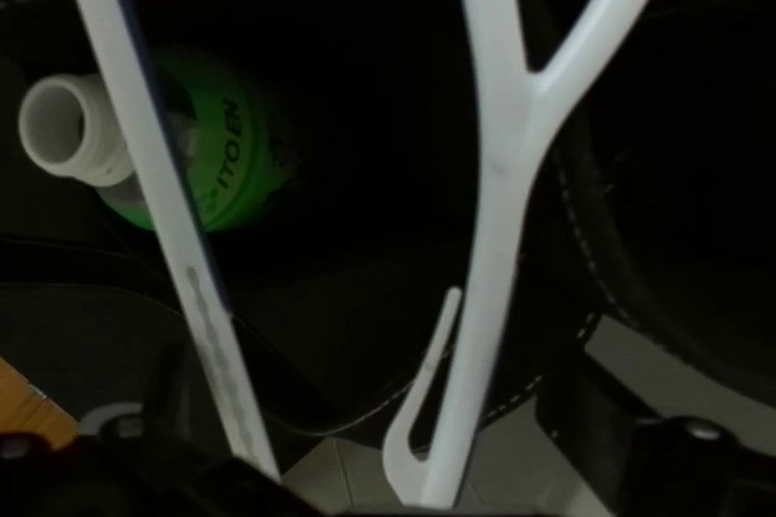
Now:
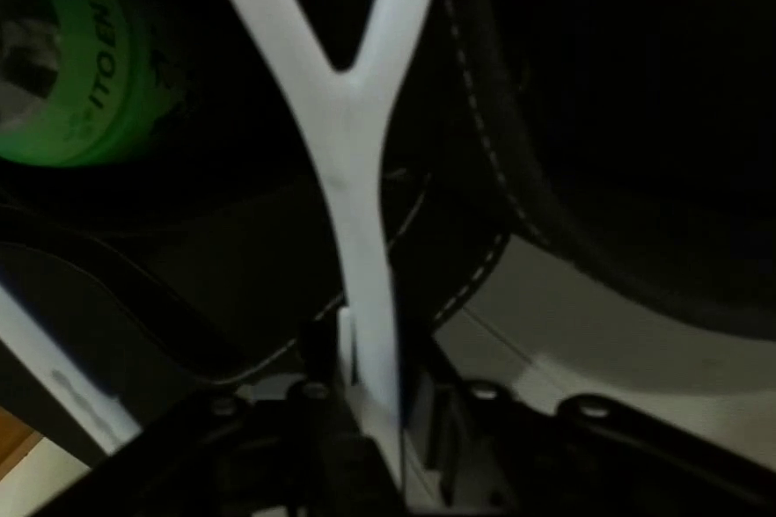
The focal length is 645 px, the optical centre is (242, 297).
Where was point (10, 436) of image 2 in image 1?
hidden
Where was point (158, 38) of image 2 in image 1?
[276, 124]
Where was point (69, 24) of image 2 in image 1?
[205, 119]
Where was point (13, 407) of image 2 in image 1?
hidden
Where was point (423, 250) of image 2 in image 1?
[517, 325]
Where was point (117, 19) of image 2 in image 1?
[243, 112]
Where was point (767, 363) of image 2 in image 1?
out of view
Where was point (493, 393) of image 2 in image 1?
on the gripper
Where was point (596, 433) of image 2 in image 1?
on the gripper
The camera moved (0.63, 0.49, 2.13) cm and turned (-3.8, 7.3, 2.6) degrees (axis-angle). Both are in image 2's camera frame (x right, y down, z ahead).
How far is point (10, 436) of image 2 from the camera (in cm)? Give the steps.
In image 1: hidden, so can't triangulate
Estimated depth ≈ 99.7 cm
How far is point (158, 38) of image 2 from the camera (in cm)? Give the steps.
In image 1: (276, 124)
Lens distortion: small
Without the rotation = (276, 124) rotated by (3.8, -7.3, -2.6) degrees = (184, 77)
Parallax in y = 77 − 38 = 39 px
Pixels from centre = 77 − 297 = -220 px
Depth = (focal length × move down − pixels from centre × move ahead) ÷ parallax = (645 × 0.49 − (-220) × 2.13) ÷ 39 = (316.05 − (-468.6)) ÷ 39 = 784.65 ÷ 39 = 20.1 cm
